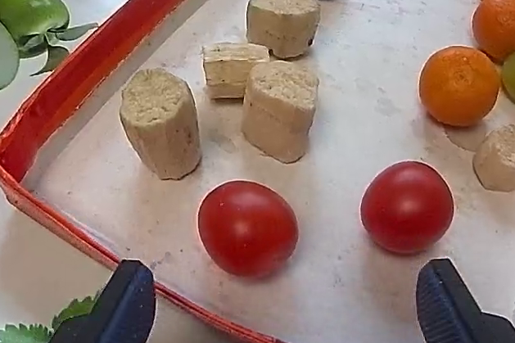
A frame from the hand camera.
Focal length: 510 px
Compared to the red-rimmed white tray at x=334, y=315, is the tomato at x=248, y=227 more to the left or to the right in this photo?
left

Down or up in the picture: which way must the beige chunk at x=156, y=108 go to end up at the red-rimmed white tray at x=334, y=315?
down

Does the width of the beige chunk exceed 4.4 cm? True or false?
false

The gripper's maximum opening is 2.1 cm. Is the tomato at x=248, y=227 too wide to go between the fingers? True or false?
true

